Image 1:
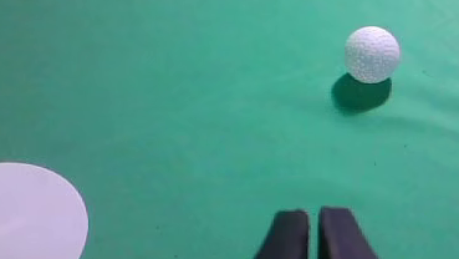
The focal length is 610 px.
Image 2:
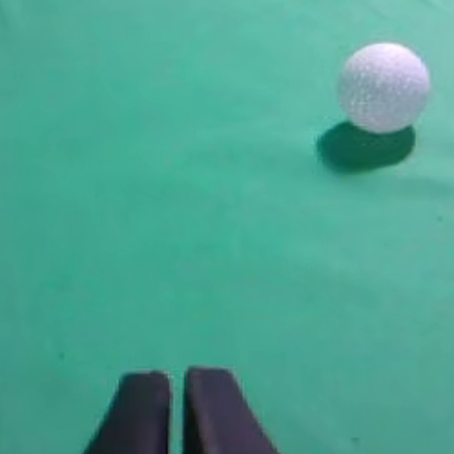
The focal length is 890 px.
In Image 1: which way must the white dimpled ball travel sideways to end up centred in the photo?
left
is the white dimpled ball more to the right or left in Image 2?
right
